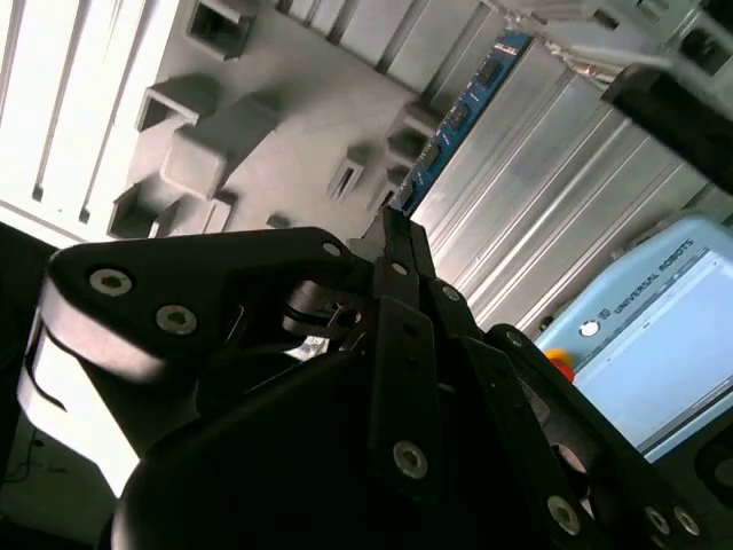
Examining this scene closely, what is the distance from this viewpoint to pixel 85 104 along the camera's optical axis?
0.35 metres

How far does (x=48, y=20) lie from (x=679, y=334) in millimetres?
570

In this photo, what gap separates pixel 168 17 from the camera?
1.031 ft

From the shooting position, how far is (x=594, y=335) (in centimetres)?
39.3

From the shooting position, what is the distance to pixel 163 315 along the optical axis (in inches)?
2.90

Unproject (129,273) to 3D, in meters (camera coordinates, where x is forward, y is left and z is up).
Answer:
(0.078, 0.041, 0.000)

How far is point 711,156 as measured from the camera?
0.21 metres

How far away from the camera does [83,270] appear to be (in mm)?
74

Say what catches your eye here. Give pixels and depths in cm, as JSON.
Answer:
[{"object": "tray", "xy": [288, 103], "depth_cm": 33.6}]

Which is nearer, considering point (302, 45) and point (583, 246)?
point (302, 45)

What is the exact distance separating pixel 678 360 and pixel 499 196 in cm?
24.5

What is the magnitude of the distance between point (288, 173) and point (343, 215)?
0.06m

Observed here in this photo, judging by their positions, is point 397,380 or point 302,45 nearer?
point 397,380

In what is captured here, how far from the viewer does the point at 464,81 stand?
33.3cm

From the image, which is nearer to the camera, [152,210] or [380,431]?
[380,431]

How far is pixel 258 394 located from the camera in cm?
7.3

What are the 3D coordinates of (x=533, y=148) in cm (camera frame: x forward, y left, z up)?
(35.5, -13.2, 9.7)

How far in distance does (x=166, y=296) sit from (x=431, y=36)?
0.999ft
